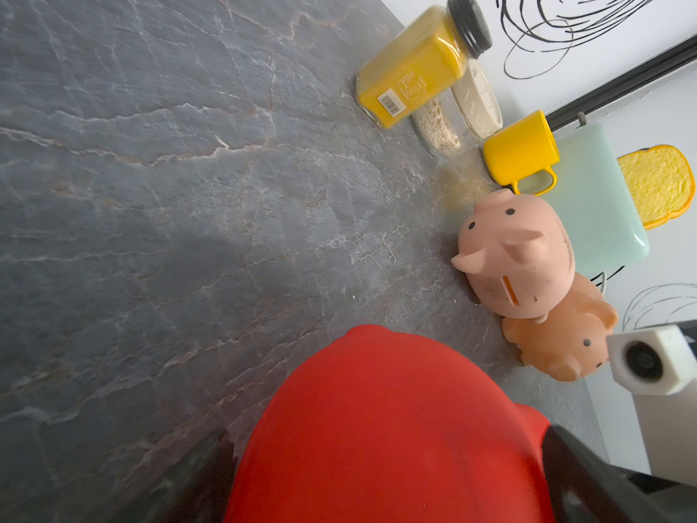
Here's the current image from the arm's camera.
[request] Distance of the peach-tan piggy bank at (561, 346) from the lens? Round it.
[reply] Roughly 33 cm.
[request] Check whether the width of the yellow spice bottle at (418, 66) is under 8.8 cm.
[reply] Yes.
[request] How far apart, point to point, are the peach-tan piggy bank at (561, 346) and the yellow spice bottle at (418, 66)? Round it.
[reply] Roughly 28 cm.
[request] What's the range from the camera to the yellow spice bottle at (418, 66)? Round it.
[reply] Roughly 25 cm.
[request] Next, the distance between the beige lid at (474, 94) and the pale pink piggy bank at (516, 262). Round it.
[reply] Roughly 15 cm.
